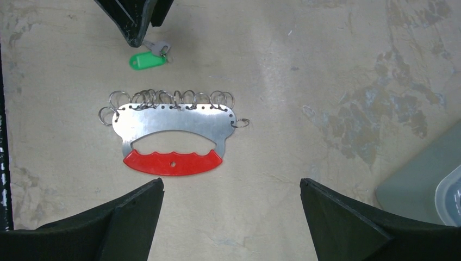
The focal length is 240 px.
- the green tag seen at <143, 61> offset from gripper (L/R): 11.4 cm left.
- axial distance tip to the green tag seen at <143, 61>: 20.8 cm.
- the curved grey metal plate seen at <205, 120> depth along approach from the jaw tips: 14.8 cm.
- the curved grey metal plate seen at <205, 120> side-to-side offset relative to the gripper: 3.2 cm left.
